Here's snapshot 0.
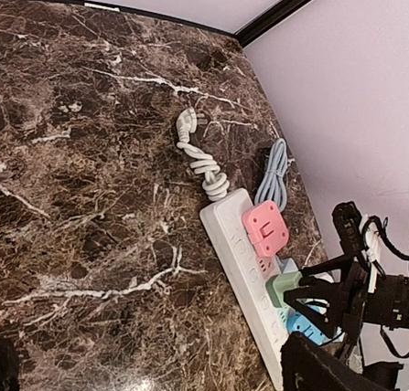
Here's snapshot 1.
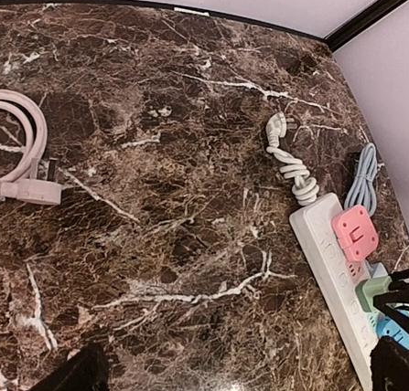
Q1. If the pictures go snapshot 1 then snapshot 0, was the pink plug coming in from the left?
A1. no

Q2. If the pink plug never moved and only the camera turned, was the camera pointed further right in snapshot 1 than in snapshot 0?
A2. no

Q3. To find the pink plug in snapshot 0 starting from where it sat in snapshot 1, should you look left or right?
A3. left

